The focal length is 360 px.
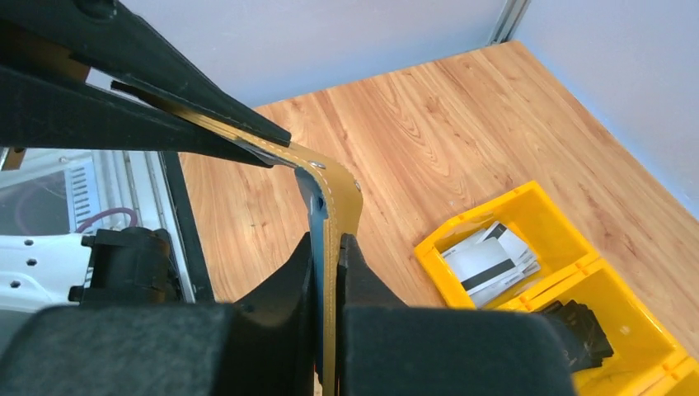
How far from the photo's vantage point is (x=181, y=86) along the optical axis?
0.349 feet

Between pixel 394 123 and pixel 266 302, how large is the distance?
55.4 centimetres

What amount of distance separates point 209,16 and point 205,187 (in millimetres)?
238

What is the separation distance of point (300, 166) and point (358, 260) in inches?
1.39

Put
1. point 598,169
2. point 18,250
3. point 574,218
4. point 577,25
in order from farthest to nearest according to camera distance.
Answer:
point 577,25
point 598,169
point 574,218
point 18,250

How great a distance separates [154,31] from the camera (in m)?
0.098

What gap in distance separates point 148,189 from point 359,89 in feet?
1.251

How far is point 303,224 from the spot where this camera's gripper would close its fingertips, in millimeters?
354

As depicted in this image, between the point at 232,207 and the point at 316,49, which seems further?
the point at 316,49

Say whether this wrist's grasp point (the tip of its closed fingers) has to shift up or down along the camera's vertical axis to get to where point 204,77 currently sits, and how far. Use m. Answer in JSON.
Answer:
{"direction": "up", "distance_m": 0.057}

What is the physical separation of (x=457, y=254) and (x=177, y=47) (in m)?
0.483

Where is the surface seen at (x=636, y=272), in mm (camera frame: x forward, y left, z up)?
(493, -408, -108)

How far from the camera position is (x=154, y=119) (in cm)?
10.5

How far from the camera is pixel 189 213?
1.642 ft

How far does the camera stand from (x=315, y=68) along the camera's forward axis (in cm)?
62.8

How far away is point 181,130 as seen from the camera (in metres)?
0.112

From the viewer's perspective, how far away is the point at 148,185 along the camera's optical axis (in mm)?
513

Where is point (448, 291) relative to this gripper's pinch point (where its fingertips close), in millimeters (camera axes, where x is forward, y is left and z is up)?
(279, -130, -96)

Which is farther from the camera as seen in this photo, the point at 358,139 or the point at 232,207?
the point at 358,139

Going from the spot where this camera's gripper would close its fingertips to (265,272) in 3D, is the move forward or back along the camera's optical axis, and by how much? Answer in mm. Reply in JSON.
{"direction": "forward", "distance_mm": 312}

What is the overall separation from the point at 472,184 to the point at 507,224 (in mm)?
81

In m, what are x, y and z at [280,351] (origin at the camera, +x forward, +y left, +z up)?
(0.051, 0.009, -0.022)

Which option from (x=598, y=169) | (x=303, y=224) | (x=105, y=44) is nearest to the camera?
(x=105, y=44)

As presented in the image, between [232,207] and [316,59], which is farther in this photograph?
[316,59]

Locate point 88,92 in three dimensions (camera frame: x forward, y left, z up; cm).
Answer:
(9.0, 6.6, 2.6)

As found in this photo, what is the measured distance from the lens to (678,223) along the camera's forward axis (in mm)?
537

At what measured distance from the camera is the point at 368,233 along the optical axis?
1.630 ft
